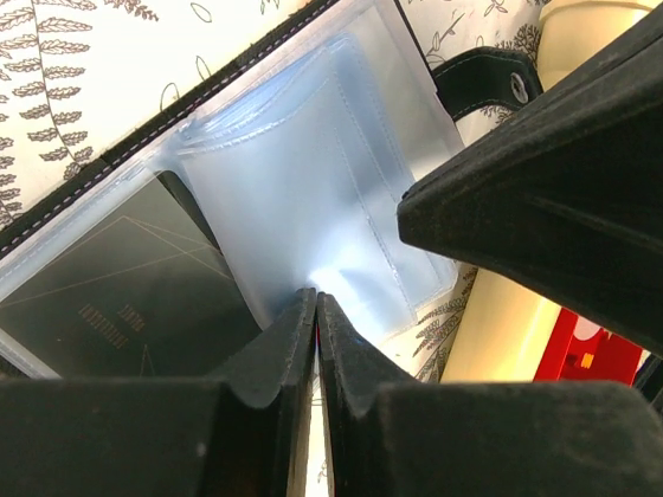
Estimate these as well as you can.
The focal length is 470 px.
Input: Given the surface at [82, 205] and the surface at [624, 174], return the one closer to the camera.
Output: The surface at [624, 174].
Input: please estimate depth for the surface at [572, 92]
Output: 0.087 m.
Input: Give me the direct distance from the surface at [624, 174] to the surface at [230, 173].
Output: 0.090 m.
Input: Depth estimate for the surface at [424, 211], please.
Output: 0.114 m.
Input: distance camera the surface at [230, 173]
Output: 0.125 m.
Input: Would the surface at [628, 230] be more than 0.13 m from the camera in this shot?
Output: No.
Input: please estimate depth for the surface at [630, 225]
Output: 0.086 m.
